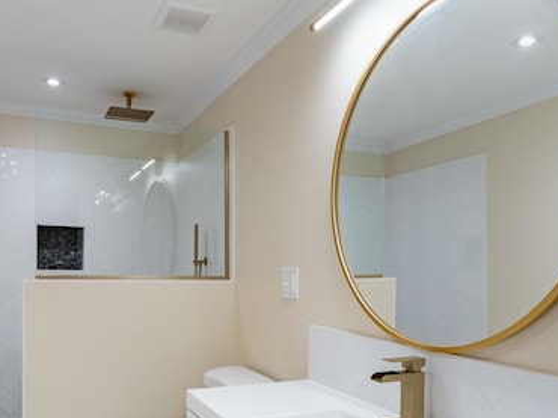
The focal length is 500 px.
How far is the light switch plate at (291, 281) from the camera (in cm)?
213.9
